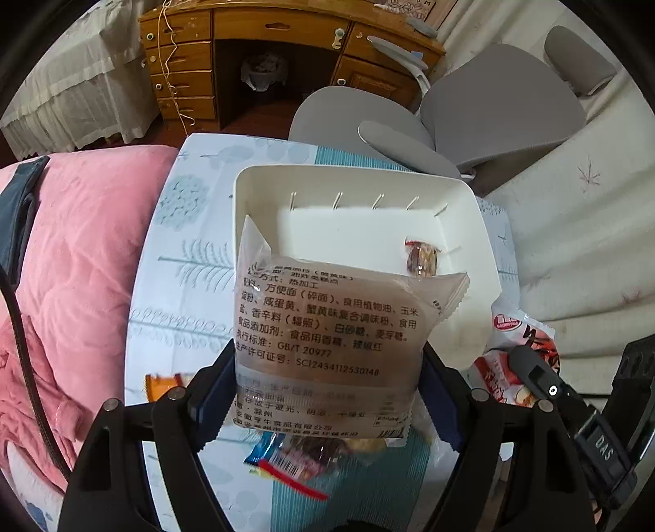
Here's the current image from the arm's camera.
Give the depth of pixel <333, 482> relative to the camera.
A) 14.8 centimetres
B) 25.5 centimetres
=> B
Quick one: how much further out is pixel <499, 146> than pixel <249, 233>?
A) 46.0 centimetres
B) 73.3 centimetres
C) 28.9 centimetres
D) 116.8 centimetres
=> C
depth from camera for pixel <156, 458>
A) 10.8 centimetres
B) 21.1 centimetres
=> B
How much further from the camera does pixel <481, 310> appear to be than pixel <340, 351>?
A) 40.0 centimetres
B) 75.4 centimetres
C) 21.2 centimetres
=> C
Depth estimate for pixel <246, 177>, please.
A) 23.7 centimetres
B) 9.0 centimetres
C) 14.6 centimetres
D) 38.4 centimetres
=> A
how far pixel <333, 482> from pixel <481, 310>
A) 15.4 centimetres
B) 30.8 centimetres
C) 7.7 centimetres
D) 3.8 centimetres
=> B
